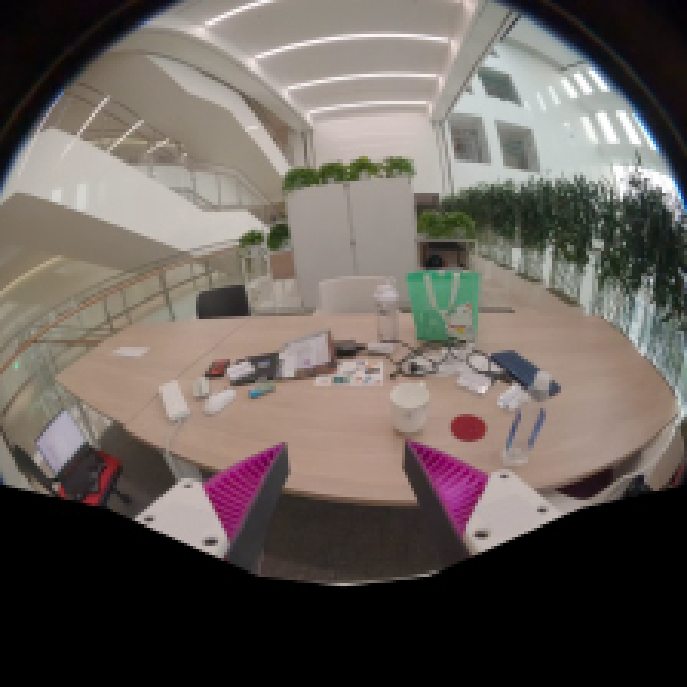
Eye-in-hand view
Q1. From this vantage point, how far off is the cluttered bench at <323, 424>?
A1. 0.6 m

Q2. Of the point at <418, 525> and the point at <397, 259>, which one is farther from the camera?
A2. The point at <397, 259>

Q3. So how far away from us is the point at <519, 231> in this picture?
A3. 3.1 m

